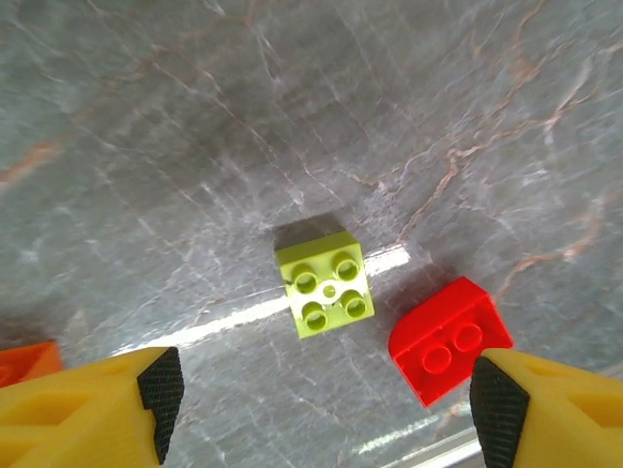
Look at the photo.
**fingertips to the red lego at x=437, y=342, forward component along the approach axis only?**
2.6 in

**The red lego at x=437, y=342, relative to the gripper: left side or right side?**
Right

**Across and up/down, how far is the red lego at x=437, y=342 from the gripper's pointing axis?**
1.8 in right / 2.1 in down

